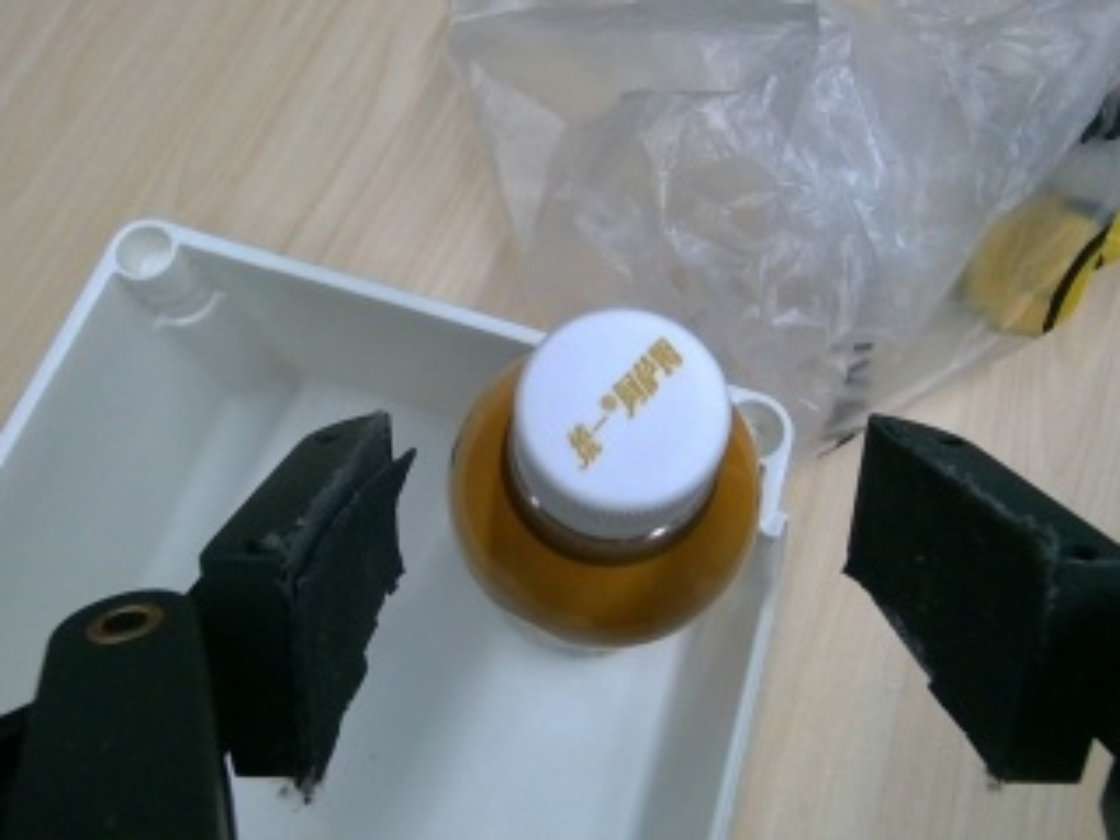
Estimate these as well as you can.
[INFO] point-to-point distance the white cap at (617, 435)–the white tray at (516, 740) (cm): 17.7
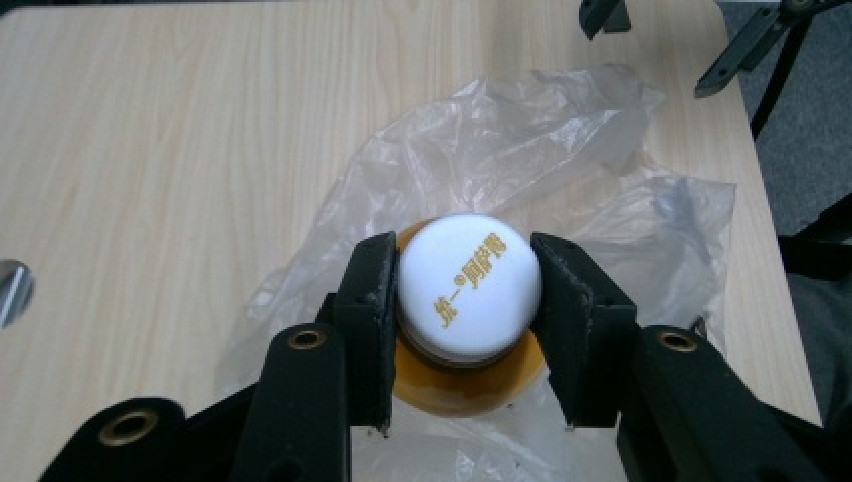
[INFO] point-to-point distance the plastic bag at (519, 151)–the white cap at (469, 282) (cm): 21.1
